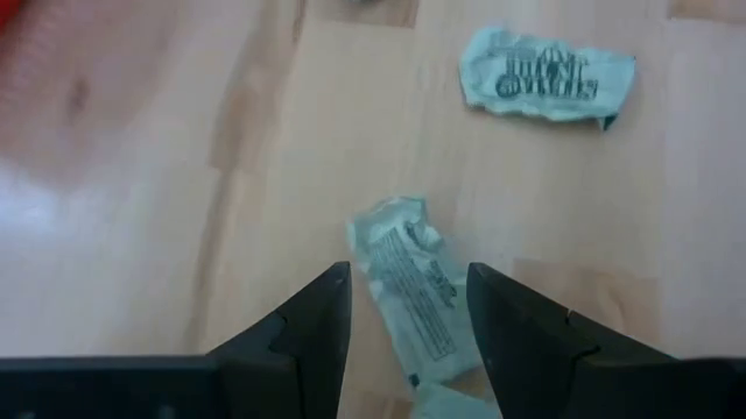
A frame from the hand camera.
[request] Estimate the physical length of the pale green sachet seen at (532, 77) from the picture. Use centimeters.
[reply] Somewhere around 5.5 cm.
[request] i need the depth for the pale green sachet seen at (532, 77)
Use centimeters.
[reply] The camera is 12.5 cm from the pale green sachet seen at (532, 77).
